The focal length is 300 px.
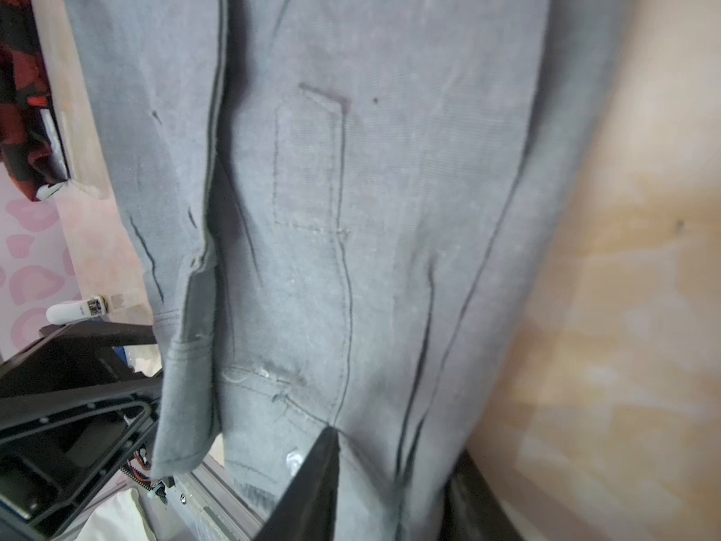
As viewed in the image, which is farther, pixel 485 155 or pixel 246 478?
pixel 246 478

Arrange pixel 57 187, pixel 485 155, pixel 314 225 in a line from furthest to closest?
pixel 57 187 → pixel 314 225 → pixel 485 155

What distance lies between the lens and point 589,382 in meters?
0.062

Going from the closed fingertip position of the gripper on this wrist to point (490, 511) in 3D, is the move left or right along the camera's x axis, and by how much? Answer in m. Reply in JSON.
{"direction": "right", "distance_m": 0.019}

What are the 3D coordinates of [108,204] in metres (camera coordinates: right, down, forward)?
(-0.237, -0.059, 0.308)

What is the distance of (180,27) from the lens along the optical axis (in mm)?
109

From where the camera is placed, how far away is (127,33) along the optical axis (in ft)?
0.473

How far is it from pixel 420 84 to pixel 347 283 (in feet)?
0.165

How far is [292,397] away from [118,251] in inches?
11.83

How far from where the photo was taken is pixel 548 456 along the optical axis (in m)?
0.071

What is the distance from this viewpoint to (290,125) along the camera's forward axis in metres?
0.087

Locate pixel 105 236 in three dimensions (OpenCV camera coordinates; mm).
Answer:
(-267, -33, 343)

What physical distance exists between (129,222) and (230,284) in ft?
0.292

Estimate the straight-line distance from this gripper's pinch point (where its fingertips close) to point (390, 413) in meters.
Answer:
0.016

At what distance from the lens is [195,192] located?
116mm

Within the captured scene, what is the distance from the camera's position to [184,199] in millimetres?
135

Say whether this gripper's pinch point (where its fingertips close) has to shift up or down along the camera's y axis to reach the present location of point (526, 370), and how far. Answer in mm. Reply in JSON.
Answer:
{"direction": "up", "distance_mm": 28}

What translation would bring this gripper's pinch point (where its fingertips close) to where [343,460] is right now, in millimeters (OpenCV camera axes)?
(-12, 6, 4)

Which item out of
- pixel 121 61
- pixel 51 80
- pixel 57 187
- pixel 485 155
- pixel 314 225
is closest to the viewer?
pixel 485 155

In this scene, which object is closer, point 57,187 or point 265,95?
point 265,95

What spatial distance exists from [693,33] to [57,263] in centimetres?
80.5

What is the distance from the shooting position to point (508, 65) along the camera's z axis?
0.053 metres

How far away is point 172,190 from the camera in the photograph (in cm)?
15.1

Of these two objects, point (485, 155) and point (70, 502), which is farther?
point (70, 502)

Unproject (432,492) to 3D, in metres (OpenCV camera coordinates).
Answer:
(0.019, 0.053, 0.075)

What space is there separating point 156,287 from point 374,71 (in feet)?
0.520

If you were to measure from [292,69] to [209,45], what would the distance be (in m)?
0.034
